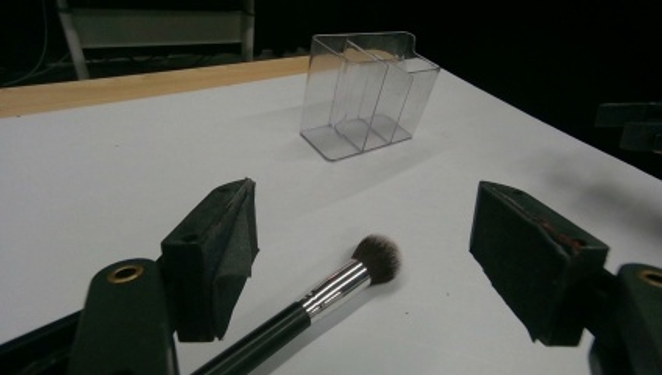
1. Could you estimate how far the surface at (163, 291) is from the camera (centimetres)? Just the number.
6.2
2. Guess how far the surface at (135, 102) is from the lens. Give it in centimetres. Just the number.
35.0
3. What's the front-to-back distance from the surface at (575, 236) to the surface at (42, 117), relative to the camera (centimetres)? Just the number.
23.4
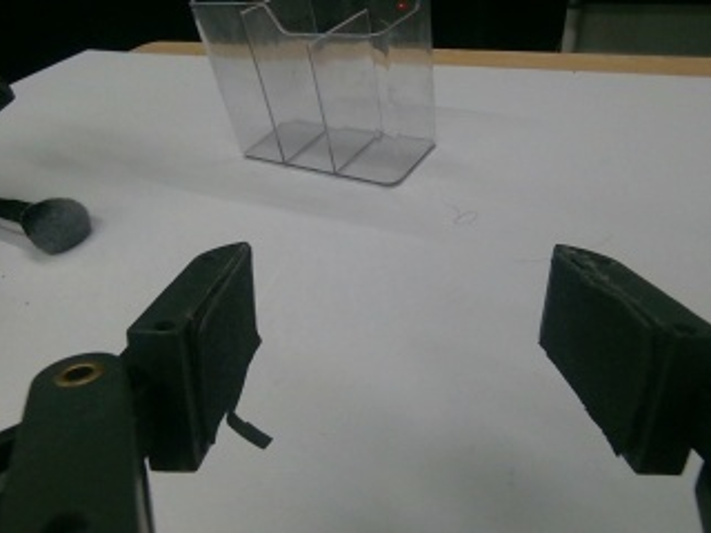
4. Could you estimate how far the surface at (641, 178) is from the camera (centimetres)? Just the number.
25.3
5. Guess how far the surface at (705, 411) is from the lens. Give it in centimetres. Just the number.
6.7
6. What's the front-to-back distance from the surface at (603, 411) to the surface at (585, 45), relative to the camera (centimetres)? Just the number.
138.5
